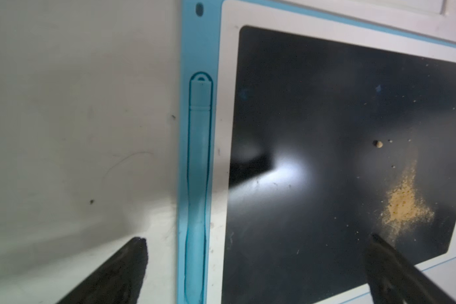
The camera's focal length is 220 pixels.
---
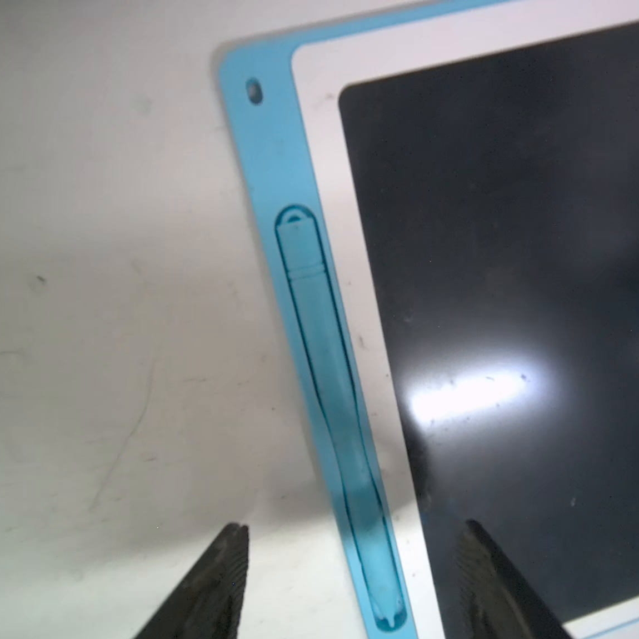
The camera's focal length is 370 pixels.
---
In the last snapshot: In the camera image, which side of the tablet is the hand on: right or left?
left
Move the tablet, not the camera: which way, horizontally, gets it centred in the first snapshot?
left
